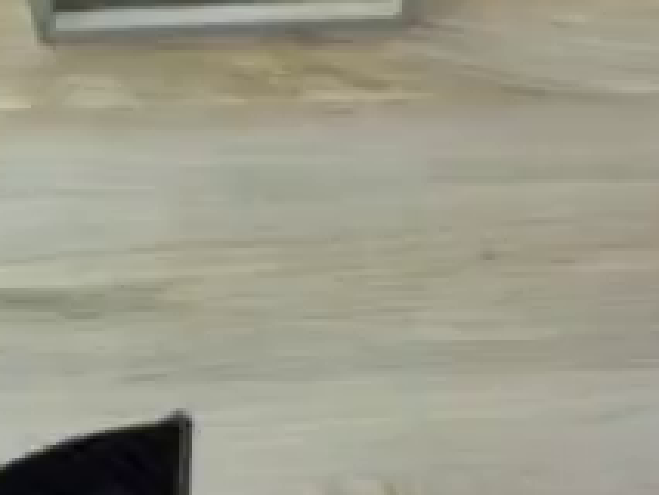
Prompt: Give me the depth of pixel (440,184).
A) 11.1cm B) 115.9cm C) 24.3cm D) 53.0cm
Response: D

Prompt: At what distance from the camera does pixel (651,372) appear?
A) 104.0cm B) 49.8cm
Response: B

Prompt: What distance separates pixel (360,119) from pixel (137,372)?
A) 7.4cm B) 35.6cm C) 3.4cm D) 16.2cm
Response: D

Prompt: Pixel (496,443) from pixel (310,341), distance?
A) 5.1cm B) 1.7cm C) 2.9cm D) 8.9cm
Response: D

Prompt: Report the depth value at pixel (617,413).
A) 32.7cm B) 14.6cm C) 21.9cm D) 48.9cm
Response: D

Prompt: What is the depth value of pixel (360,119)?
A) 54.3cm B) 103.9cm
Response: A

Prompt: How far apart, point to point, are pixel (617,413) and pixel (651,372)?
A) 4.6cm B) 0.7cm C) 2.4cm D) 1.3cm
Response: C

